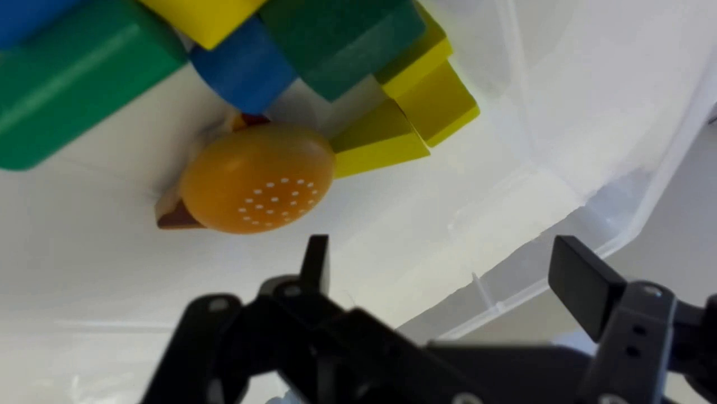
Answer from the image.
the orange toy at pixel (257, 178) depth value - 6.8 in
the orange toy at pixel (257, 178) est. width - 2.7 in
